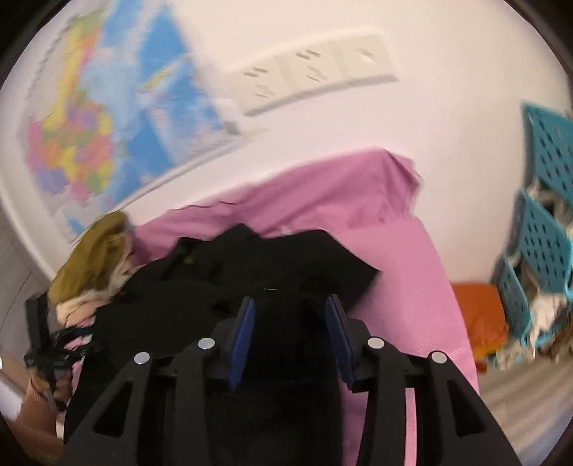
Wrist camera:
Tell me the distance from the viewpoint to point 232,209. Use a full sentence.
The image puts point 232,209 at a depth of 16.2 in.
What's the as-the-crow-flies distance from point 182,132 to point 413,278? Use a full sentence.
The straight-line distance between point 182,132 and point 413,278 is 17.4 in.
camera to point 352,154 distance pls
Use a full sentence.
Along the camera's viewing axis, point 352,154 is 13.9 in out.
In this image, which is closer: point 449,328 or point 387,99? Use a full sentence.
The nearer to the camera, of point 449,328 and point 387,99, is point 449,328.
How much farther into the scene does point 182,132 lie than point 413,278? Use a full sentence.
Along the depth axis, point 182,132 lies beyond point 413,278 by 5.1 in.
